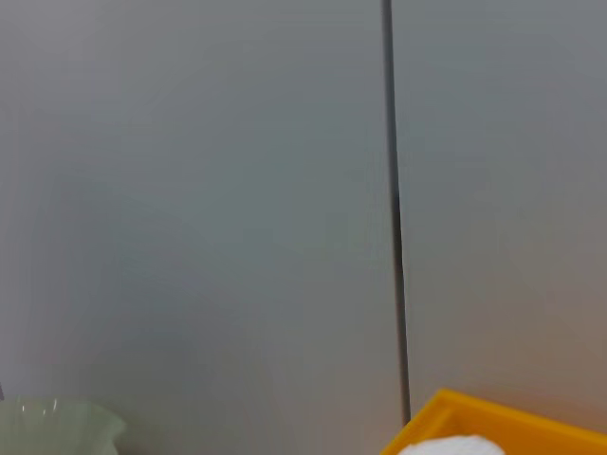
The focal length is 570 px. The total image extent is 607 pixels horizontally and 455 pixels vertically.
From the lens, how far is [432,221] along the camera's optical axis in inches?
12.42

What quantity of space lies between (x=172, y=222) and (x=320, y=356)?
0.14m

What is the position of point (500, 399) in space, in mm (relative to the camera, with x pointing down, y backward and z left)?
(98, -331, -109)

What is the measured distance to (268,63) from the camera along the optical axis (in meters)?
0.33

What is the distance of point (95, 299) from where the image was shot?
0.45 metres

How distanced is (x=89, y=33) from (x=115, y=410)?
295 mm

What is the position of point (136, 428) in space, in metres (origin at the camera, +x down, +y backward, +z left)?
(0.163, -0.473, 0.142)

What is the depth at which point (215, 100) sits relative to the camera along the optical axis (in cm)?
34.8

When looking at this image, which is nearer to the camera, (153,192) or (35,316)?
(153,192)

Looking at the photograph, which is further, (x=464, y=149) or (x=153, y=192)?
(x=153, y=192)

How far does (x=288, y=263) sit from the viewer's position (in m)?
0.36

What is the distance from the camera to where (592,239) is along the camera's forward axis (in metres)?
0.28

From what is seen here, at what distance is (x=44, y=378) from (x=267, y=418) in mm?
219

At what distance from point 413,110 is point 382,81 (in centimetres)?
2.2

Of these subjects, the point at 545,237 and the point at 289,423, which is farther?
the point at 289,423

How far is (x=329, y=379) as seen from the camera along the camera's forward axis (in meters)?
0.38

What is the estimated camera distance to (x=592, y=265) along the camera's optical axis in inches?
11.39
